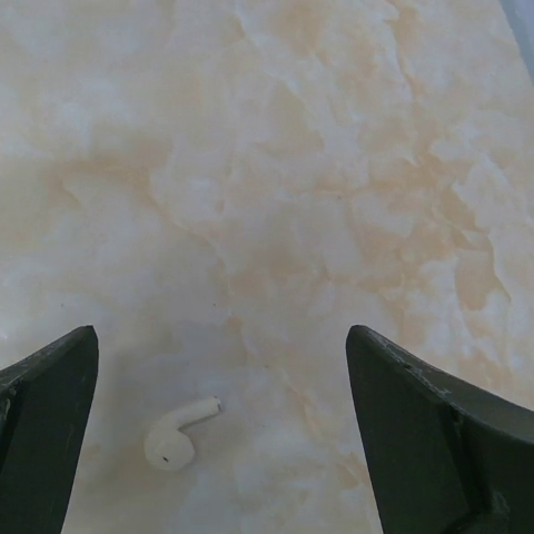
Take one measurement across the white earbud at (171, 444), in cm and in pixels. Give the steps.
True span ≈ 2.6 cm
Edges: (158, 468), (195, 402)
Span in the image = √((195 − 158)² + (468 − 402)²) = 76 px
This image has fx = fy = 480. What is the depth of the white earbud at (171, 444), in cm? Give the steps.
Distance = focal length × true span ÷ span in the image = 480 × 2.6 ÷ 76 = 16.4 cm
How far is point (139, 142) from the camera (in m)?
0.18
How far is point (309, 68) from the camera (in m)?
0.21
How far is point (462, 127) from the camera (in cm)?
22.8
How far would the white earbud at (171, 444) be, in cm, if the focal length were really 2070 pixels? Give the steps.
Distance = focal length × true span ÷ span in the image = 2070 × 2.6 ÷ 76 = 70.8 cm
